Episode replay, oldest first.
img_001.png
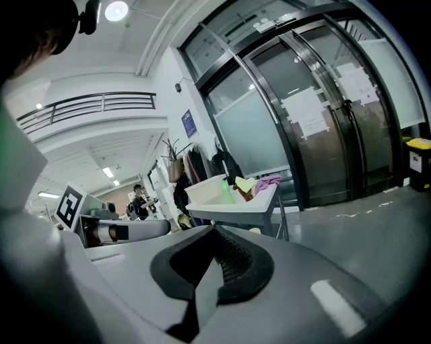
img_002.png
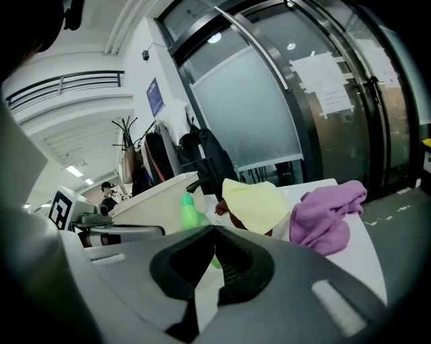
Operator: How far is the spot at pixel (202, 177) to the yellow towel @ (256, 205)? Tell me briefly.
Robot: Roughly 0.6 feet.
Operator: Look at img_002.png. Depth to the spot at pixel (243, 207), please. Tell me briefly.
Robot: 0.8 feet from the camera.
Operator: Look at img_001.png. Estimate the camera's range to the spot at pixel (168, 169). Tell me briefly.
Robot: 5.0 feet from the camera.
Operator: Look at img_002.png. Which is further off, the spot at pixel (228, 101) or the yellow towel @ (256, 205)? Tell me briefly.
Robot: Probably the spot at pixel (228, 101).
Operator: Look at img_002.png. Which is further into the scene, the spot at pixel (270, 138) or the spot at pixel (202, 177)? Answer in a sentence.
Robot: The farther one is the spot at pixel (270, 138).
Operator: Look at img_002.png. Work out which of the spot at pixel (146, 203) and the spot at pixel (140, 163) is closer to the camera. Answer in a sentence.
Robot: The spot at pixel (146, 203) sits closer.
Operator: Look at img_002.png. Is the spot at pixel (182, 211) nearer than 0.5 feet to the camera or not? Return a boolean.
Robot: False
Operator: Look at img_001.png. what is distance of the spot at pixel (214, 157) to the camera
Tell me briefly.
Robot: About 4.1 feet.
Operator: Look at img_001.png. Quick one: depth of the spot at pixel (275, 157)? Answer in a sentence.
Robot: It's 4.4 feet away.
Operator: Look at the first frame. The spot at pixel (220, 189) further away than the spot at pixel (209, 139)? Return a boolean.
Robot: False
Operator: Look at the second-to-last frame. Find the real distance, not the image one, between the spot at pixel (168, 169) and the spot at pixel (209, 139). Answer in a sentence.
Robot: My estimate is 2.5 feet.
